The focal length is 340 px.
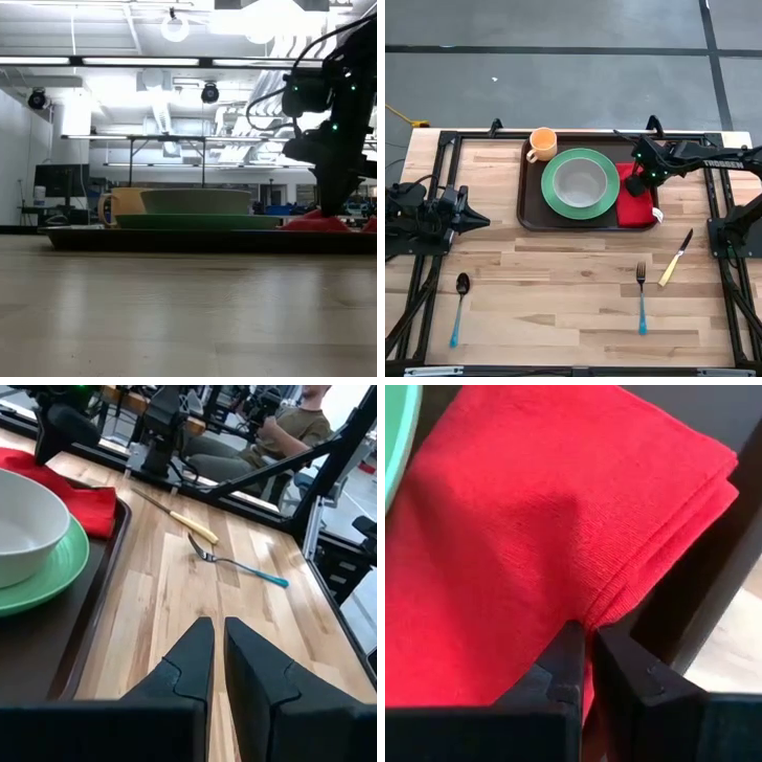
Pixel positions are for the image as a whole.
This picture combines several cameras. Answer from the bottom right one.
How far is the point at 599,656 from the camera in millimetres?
85

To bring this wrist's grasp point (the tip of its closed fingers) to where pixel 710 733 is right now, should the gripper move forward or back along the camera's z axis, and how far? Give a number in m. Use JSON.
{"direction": "back", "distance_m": 0.071}

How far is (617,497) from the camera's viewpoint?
113 mm

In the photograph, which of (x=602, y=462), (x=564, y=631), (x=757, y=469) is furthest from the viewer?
(x=757, y=469)

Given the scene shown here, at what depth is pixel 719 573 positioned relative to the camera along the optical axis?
134 millimetres

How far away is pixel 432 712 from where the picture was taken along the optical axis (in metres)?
0.034

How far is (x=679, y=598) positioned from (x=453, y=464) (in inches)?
4.10

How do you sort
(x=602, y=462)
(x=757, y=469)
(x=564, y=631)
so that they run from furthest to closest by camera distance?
(x=757, y=469), (x=602, y=462), (x=564, y=631)

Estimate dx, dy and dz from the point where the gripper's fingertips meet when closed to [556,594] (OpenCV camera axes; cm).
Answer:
(-0.9, -1.1, 0.5)

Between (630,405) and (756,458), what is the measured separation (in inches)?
2.25

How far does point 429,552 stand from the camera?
5.21 inches

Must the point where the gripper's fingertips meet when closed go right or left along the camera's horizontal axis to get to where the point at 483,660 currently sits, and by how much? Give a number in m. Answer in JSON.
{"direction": "left", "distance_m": 0.038}

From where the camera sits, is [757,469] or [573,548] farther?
[757,469]

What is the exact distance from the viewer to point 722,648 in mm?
158

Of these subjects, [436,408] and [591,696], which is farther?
[436,408]

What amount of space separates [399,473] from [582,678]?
9.3 centimetres

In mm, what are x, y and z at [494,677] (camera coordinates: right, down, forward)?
(-30, 40, 128)

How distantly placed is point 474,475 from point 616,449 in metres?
0.052

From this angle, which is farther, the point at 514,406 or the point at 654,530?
the point at 514,406

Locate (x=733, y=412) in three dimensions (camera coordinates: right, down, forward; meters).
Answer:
(0.066, -0.067, 0.145)

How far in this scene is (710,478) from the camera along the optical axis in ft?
0.374

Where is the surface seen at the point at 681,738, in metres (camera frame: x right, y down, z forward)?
(0.014, 0.021, 0.045)

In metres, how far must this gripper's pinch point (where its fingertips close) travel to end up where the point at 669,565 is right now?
0.036

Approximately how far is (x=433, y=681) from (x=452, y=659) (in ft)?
0.043

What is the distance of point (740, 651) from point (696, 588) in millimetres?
44

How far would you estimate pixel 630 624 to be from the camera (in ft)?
0.501

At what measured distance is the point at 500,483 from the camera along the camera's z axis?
12.1 cm
